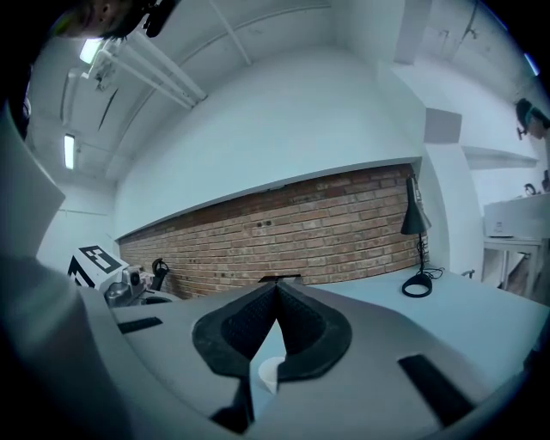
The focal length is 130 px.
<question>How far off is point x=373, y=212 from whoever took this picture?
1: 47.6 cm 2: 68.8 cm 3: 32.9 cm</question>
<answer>2</answer>
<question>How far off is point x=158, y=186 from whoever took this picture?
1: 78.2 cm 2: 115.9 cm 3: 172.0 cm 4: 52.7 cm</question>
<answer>2</answer>
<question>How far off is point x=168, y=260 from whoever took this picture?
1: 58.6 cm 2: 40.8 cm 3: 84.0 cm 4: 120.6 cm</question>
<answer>4</answer>
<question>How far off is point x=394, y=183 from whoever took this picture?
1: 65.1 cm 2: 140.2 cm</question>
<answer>1</answer>
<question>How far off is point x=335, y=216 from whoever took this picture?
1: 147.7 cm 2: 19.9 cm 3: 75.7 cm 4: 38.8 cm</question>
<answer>3</answer>
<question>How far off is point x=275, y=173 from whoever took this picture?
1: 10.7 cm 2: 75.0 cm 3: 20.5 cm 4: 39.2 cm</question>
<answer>2</answer>
